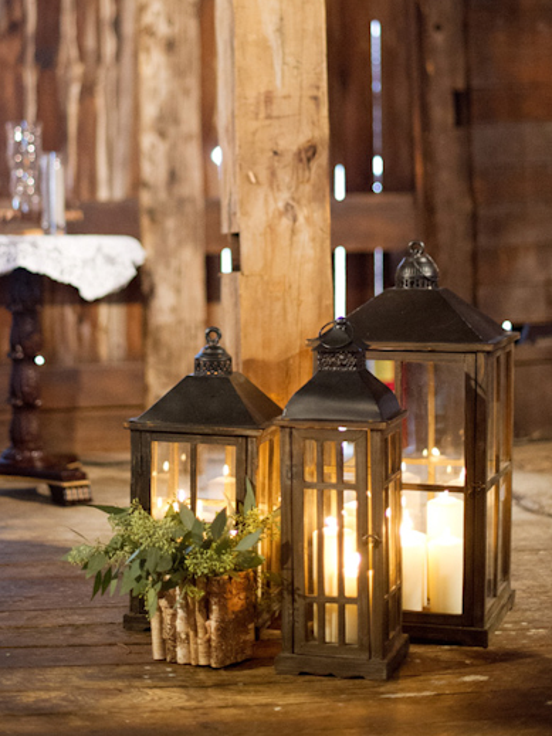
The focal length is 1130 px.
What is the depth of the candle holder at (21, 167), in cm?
408.6
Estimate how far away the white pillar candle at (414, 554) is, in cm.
236.1
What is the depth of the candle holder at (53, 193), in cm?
390.6
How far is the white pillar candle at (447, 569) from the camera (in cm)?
234.4
